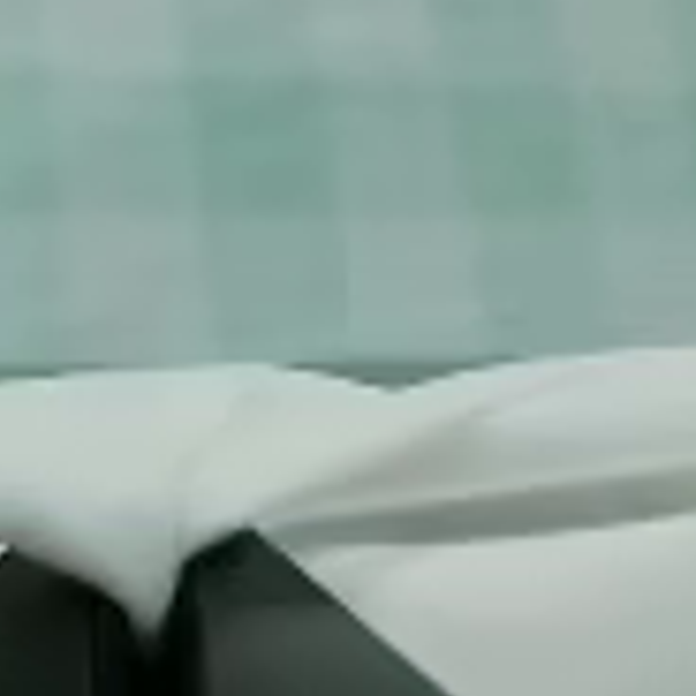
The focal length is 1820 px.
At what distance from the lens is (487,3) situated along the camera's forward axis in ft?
1.682

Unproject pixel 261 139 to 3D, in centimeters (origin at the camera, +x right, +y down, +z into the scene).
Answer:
(-2.3, -5.5, 47.7)

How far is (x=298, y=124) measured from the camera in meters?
0.482

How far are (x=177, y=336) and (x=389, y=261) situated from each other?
6.3cm

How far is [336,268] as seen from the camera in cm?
47.5

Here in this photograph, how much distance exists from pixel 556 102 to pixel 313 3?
74mm

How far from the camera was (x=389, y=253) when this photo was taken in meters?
0.481

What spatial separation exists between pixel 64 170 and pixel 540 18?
5.85 inches

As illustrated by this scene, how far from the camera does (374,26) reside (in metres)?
0.497

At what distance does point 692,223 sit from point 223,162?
5.38 inches

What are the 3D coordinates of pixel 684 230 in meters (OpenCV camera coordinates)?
(0.093, -0.033, 0.516)

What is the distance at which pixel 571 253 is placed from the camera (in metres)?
0.501

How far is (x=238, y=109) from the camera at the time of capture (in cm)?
47.7

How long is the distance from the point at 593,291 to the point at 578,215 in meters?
0.022

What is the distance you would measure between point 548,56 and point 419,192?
2.38 inches

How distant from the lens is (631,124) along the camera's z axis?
519mm

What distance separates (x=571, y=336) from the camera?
1.623ft

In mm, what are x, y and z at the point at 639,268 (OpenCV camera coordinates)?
(79, -22, 508)
